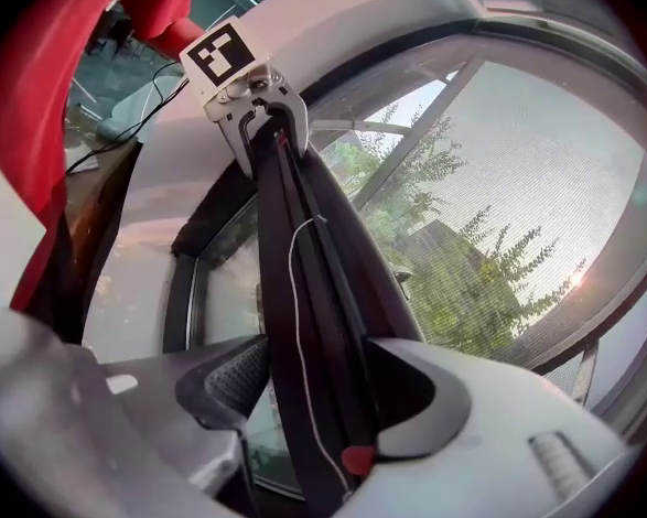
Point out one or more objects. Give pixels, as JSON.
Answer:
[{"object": "bar", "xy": [317, 303]}, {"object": "thin white cord", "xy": [298, 336]}]

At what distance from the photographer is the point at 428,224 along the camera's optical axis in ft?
1.371

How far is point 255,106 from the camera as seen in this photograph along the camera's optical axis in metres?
0.157

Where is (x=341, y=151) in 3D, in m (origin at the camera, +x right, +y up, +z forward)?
(0.056, 0.324, 0.454)

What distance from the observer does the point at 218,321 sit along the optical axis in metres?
0.629

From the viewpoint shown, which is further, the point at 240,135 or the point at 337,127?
the point at 337,127

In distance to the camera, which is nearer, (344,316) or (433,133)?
(344,316)

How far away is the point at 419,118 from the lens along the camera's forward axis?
39.1cm

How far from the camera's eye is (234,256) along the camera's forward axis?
723 millimetres

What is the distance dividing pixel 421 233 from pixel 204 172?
652 mm

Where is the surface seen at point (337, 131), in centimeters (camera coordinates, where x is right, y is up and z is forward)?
(4.2, 34.8, 39.4)

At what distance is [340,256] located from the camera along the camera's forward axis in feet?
0.388

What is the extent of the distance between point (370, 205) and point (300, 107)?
0.453m

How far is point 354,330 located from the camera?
0.098 m

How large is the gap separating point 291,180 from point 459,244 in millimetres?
414

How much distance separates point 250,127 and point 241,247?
486 millimetres

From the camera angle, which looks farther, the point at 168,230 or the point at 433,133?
the point at 168,230

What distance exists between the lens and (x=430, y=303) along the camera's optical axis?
15.21 inches
